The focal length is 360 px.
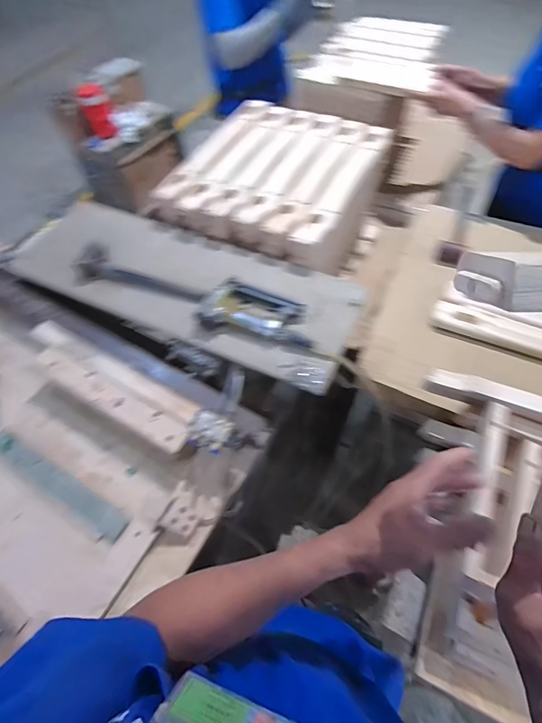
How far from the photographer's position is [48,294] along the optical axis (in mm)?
846

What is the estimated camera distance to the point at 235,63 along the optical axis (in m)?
1.245

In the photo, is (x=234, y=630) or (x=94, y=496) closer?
(x=234, y=630)

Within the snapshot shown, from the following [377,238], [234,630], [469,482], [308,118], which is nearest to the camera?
[234,630]

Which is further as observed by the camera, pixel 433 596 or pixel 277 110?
pixel 277 110

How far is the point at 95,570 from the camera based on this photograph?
626 millimetres

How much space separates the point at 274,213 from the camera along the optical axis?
82.7 cm

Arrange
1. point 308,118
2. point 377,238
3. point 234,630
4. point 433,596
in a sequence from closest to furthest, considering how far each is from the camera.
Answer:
point 234,630 → point 433,596 → point 308,118 → point 377,238

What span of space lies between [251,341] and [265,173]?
476 millimetres

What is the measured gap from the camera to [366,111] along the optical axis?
1.167 meters

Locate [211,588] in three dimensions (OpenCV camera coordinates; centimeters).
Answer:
(-6.0, 22.9, 36.4)

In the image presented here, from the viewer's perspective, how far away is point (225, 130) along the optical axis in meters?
1.011

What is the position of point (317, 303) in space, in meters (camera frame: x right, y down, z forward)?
(0.103, -0.129, 0.804)

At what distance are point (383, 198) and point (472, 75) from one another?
0.419 meters

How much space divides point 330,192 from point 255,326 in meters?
0.396

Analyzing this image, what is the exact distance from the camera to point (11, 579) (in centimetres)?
61.8

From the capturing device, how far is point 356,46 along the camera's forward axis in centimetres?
115.0

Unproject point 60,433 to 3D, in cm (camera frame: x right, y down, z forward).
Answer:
(-45.6, 15.5, 78.0)

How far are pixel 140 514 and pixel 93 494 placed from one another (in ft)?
0.321

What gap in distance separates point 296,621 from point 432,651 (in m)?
0.268

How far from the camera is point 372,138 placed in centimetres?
94.6

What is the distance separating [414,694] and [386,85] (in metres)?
1.852

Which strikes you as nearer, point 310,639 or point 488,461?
point 310,639
